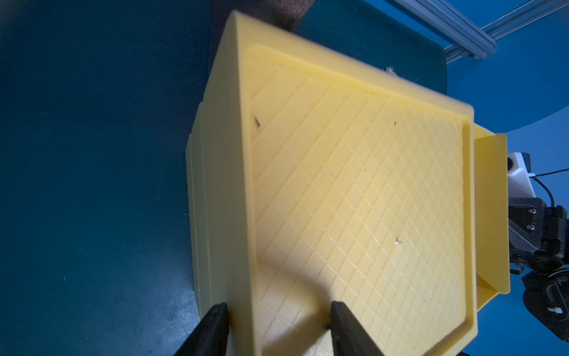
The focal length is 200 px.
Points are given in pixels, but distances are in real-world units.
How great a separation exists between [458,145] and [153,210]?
0.311 metres

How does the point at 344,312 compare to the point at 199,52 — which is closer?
the point at 344,312

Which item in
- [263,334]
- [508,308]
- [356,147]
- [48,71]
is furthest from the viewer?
[508,308]

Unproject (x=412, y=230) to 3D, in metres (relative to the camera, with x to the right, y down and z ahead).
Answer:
(0.079, 0.028, 0.120)

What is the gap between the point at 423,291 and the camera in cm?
12.4

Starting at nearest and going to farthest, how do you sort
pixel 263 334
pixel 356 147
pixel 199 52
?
pixel 263 334, pixel 356 147, pixel 199 52

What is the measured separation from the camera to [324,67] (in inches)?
3.37

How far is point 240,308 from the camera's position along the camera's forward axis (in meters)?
0.075

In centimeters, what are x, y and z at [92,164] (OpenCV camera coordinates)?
(-20.9, -1.8, 21.9)

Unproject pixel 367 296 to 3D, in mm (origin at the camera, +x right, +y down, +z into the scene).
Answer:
(44, 54, 101)

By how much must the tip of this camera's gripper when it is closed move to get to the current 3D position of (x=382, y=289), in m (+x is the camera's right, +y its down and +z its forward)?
(0.053, 0.003, 0.011)

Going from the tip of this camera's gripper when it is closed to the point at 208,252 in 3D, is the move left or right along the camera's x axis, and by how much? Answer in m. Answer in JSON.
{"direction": "left", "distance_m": 0.043}

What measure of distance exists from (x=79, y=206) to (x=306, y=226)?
263mm

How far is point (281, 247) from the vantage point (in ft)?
0.257

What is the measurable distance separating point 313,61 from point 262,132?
36mm

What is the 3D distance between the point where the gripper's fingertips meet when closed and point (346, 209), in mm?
49

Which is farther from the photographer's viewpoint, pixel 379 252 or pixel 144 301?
pixel 144 301

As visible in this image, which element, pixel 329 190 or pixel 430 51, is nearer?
pixel 329 190

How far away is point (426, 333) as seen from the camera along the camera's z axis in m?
0.126

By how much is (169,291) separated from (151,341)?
0.186 feet

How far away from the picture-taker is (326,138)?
0.090 metres

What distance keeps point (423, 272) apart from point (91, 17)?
38.6cm

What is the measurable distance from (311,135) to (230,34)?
46mm

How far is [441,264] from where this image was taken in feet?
0.446

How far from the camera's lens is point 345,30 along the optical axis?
0.398 m

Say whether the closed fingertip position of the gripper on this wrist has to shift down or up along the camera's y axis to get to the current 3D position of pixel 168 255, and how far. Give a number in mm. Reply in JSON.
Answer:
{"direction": "down", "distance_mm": 38}

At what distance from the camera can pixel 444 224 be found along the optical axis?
13.8cm
